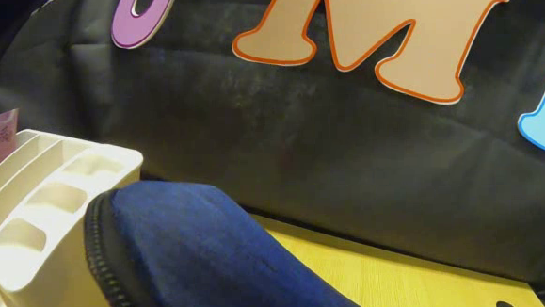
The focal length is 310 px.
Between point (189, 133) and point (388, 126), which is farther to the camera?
point (189, 133)

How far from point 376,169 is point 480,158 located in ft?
0.582

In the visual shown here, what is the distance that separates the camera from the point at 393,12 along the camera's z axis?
0.373m

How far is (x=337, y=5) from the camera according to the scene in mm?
382

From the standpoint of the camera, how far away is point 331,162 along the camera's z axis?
1.552ft

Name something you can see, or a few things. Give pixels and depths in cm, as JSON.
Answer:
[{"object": "yellow wooden table", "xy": [439, 288], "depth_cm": 41.4}]

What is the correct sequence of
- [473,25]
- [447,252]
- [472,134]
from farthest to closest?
[447,252]
[472,134]
[473,25]

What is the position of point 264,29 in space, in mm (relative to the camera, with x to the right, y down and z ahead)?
(-31, -210, 423)

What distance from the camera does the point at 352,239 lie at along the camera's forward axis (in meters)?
0.520

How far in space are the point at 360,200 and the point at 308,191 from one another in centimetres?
8.8

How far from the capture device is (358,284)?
0.406m

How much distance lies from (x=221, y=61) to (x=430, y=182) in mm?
408

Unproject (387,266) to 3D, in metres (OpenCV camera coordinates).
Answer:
(0.198, 0.226, 0.469)

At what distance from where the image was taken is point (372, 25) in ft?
1.272

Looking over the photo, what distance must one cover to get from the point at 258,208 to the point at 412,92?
338mm

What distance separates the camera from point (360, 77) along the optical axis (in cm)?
42.5

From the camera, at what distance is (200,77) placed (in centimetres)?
48.3
